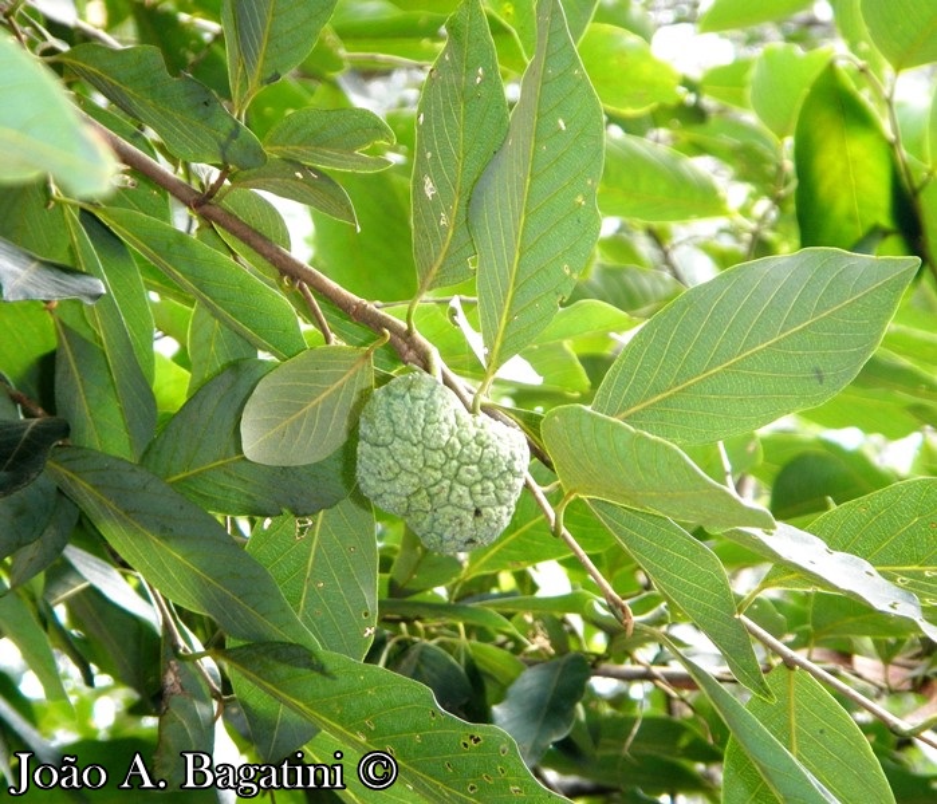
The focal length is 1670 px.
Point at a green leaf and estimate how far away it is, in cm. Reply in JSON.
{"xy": [392, 722], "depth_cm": 44.7}
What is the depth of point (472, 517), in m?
0.425
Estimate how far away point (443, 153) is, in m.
0.438
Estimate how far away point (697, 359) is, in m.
0.435
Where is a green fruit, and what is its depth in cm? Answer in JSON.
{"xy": [440, 464], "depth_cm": 42.1}
